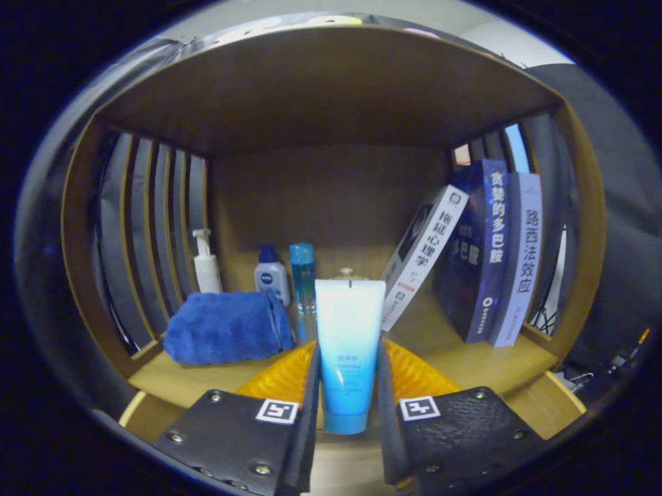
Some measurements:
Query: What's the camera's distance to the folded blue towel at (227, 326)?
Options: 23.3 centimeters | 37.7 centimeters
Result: 23.3 centimeters
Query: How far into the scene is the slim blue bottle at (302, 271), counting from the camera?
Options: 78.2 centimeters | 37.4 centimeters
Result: 37.4 centimeters
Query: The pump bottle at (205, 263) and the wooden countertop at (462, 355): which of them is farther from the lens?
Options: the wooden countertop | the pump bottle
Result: the pump bottle
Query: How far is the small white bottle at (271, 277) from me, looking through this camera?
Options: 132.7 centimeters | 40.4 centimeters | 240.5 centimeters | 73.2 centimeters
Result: 40.4 centimeters
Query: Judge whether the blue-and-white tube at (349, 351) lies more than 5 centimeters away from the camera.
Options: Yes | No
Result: Yes
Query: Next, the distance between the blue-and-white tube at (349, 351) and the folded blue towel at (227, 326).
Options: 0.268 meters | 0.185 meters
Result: 0.185 meters
